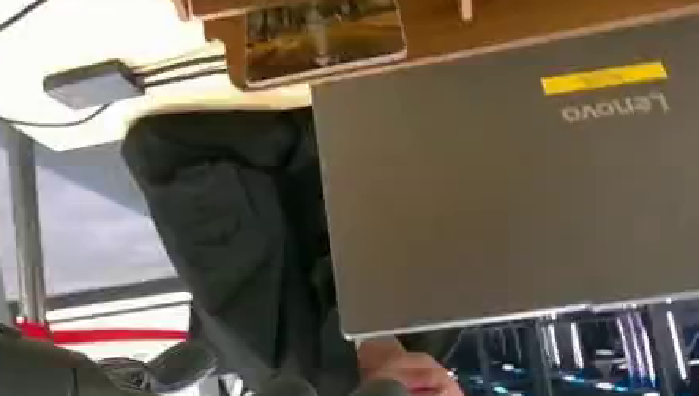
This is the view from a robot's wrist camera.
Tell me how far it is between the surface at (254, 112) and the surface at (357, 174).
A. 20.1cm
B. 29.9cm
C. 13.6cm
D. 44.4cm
B. 29.9cm
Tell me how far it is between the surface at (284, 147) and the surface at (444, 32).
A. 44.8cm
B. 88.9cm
A. 44.8cm
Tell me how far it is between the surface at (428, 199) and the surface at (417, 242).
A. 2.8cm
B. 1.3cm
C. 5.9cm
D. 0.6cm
A. 2.8cm
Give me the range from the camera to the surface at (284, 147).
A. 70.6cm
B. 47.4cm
A. 70.6cm
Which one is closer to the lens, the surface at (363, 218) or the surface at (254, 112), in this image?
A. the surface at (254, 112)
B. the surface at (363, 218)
B. the surface at (363, 218)
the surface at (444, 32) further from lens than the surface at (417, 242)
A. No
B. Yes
A. No
